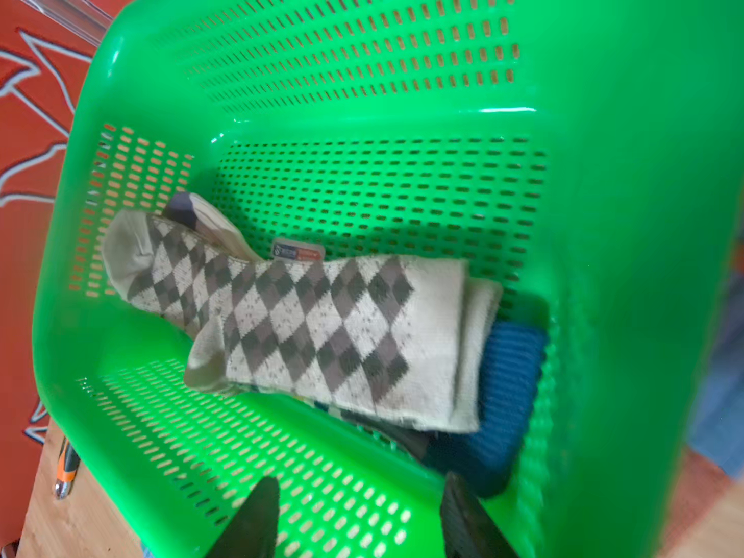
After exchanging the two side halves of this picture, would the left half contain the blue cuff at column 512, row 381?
Yes.
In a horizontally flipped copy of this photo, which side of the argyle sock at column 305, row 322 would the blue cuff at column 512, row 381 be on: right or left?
Left.
